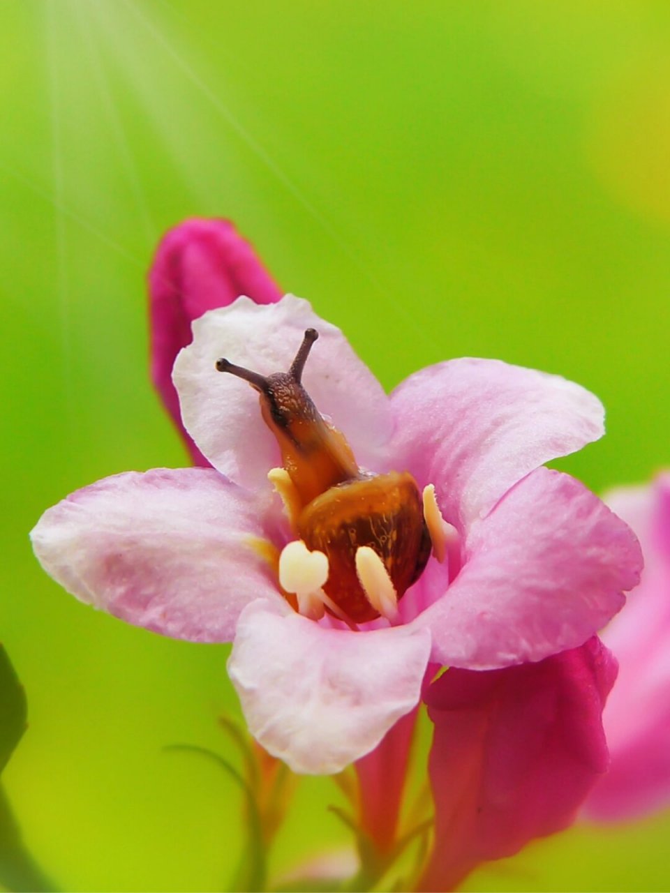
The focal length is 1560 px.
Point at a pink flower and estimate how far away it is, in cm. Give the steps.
Location: (318, 592)
Edge pixels: (72, 494), (631, 583)
Span in pixels = sqrt((631 - 72)**2 + (583 - 494)**2) = 566 px
Real span ~ 3.4 cm
Depth = focal length * real span / span in pixels = 1560 * 3.4 / 566 = 9.4 cm
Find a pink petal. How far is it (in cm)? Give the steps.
Location: (159, 550)
Edge pixels: (32, 530), (266, 568)
Span in pixels = sqrt((266 - 32)**2 + (568 - 530)**2) = 237 px
Real span ~ 1.4 cm
Depth = focal length * real span / span in pixels = 1560 * 1.4 / 237 = 9.2 cm
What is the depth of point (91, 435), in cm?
11.5
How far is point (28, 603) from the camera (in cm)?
10.7
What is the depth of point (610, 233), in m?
0.125
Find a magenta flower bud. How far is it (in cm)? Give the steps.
Location: (195, 291)
Edge pixels: (165, 405), (222, 220)
Span in pixels = sqrt((222 - 165)**2 + (405 - 220)**2) = 194 px
Real span ~ 1.4 cm
Depth = focal length * real span / span in pixels = 1560 * 1.4 / 194 = 11.3 cm
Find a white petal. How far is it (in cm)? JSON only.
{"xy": [322, 686], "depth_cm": 8.3}
